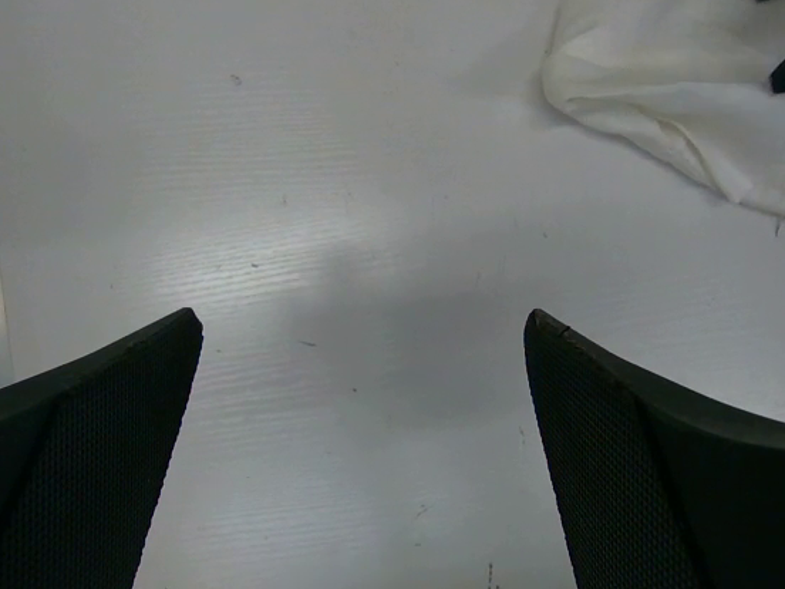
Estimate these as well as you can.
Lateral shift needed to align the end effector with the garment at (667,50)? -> Just about 194 mm to the right.
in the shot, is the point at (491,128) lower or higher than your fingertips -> In the shot, the point at (491,128) appears higher than the fingertips.
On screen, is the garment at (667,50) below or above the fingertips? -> The garment at (667,50) appears above the fingertips in the frame.
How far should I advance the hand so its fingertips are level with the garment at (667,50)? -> 258 mm forward.
